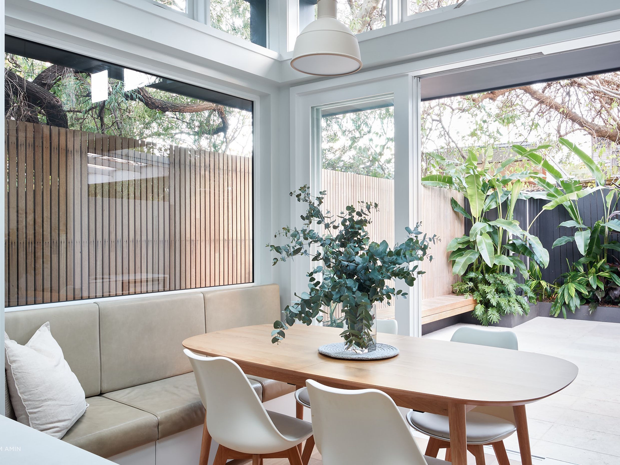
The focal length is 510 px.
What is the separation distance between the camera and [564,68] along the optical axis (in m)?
3.87

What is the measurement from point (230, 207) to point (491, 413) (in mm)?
2368

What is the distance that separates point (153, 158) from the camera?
11.1 feet

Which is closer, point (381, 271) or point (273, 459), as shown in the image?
point (381, 271)

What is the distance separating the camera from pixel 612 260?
21.5ft

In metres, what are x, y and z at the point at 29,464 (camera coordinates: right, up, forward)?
(-0.45, -0.37, 0.81)

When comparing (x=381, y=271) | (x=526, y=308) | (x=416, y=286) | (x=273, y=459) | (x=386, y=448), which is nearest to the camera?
(x=386, y=448)

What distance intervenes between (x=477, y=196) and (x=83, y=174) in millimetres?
5031

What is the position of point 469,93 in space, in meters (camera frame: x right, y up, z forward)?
(1.40, 1.22, 4.46)

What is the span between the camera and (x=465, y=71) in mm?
3401

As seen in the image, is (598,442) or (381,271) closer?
(381,271)

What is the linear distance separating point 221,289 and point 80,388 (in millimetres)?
1470

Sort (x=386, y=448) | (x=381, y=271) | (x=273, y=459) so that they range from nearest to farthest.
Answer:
(x=386, y=448) → (x=381, y=271) → (x=273, y=459)

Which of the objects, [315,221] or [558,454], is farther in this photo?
[315,221]

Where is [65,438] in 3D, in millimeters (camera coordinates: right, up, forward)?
(-1029, -869, 2129)

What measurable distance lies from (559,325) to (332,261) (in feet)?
17.3

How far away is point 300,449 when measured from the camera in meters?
2.41

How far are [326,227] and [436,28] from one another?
1782 mm

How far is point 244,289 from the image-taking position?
12.2 ft

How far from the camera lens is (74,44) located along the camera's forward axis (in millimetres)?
2948

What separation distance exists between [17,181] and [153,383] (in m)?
1.36

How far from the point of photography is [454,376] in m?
1.88

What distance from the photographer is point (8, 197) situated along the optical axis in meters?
2.65
